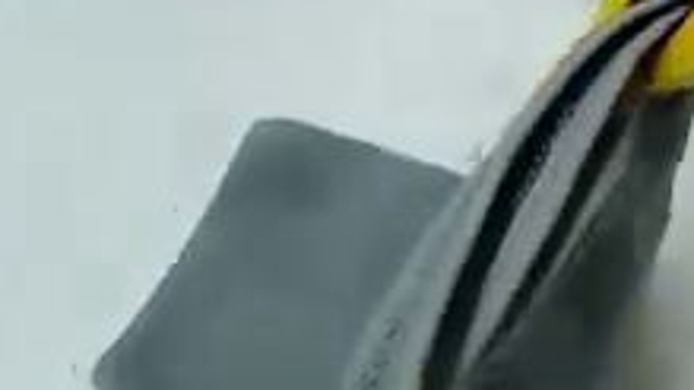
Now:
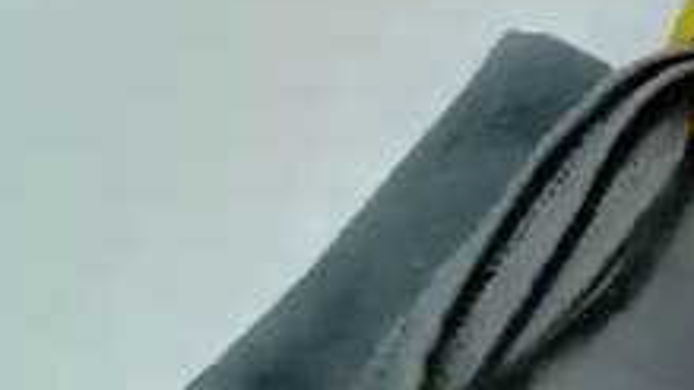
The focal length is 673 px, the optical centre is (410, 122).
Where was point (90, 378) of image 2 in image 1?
[52, 377]
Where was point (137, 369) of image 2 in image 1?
[78, 365]
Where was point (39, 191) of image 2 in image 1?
[0, 273]
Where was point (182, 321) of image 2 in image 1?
[98, 332]
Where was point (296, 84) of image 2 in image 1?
[144, 174]
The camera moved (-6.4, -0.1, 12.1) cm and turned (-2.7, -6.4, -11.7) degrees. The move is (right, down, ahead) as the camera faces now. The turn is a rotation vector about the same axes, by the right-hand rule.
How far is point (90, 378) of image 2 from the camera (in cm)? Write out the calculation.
In image 1: (52, 377)
Lens distortion: too large to triangulate
Estimated depth ≈ 16.7 cm
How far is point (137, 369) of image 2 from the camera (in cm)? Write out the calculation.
In image 1: (78, 365)
Lens distortion: too large to triangulate
Estimated depth ≈ 17.0 cm
